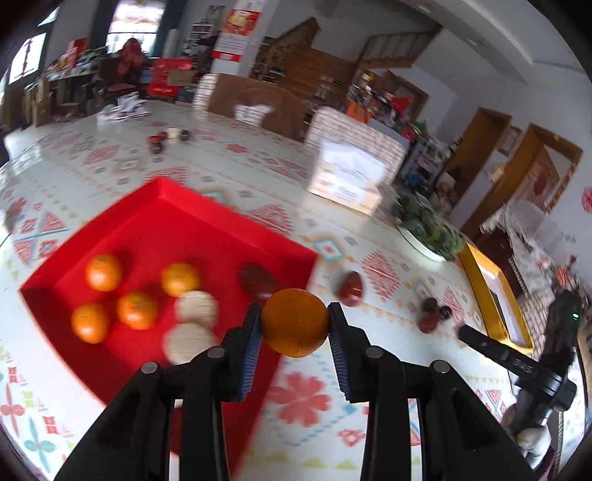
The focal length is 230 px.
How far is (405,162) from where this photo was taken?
355.1cm

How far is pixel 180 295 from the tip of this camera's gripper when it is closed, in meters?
0.109

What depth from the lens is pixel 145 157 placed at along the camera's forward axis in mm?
329

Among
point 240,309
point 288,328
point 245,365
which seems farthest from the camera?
point 240,309

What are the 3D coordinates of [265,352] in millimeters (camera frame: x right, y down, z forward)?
(-27, 93, 188)

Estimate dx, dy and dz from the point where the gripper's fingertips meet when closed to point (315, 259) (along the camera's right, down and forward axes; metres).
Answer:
(0.023, -0.024, 0.122)

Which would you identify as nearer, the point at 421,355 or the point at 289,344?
the point at 289,344

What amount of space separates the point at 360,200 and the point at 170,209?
332 mm

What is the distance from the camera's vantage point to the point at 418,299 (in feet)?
1.058

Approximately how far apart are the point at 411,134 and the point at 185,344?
3.083 m

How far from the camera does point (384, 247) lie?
0.391 m

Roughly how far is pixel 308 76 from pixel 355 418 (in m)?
4.148

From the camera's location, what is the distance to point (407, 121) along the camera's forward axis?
2.275 m

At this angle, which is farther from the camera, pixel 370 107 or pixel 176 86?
pixel 370 107

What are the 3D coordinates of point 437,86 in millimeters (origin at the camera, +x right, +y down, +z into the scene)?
(2916, -3342, 3052)

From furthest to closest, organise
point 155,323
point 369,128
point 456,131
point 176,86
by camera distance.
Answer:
point 456,131, point 176,86, point 369,128, point 155,323

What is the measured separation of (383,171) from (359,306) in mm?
289

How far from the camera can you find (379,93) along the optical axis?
8.056ft

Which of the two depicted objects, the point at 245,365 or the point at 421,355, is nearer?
the point at 245,365

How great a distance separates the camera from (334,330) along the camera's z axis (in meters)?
0.095

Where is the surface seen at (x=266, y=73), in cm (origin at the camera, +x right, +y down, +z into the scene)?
(-46.0, -277.8, 277.6)

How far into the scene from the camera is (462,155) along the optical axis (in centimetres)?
277.9

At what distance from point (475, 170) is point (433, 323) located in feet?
11.410

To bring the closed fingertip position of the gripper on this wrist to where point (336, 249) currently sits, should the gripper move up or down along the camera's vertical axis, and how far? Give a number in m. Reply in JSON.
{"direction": "up", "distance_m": 0.034}

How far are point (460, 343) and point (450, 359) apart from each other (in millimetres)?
54

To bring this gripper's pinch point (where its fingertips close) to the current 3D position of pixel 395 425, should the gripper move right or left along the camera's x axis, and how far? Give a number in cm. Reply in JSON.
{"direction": "right", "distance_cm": 2.5}

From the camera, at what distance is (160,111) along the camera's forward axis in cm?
51.7
